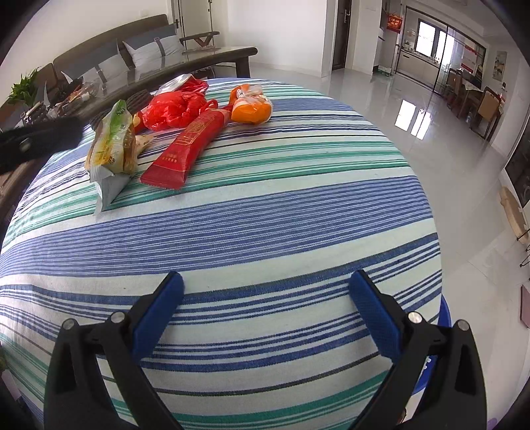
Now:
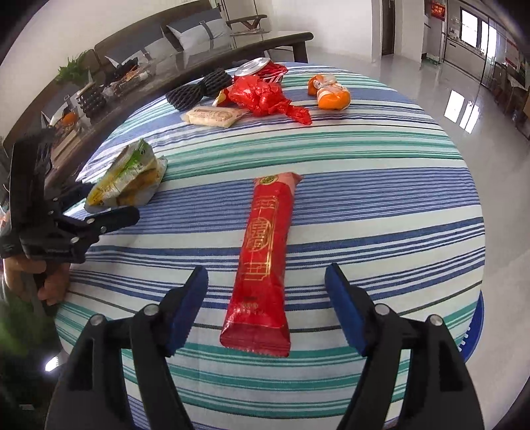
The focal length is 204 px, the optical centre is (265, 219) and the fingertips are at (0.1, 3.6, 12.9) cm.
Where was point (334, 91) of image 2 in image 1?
[251, 102]
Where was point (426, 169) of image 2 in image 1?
[356, 184]
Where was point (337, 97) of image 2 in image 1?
[253, 109]
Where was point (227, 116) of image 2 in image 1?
[135, 145]
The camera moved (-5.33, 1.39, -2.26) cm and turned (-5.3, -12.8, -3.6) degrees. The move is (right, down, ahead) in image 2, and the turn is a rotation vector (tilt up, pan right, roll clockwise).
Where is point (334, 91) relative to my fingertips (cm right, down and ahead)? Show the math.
Same point in image 1: (251, 102)
Lens distortion: too large to triangulate
Depth by eye ≈ 19.7 cm
Right of the camera ≈ 8.2 cm
Down from the camera ≈ -15.2 cm
From the fingertips = (right, down, depth) - fingertips = (8.2, -15.2, 19.7) - (0.1, 3.6, 12.9) = (8.1, -18.8, 6.8) cm
Is that point where the fingertips would close? no
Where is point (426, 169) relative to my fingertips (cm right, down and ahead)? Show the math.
Same point in image 1: (356, 184)
Lens distortion: too large to triangulate
Depth by eye ≈ 16.1 cm
Right of the camera ≈ 17.1 cm
Down from the camera ≈ -5.3 cm
From the fingertips = (right, down, depth) - fingertips = (17.1, -5.3, 16.1) - (0.1, 3.6, 12.9) = (17.0, -8.9, 3.2) cm
Is that point where the fingertips would close? no
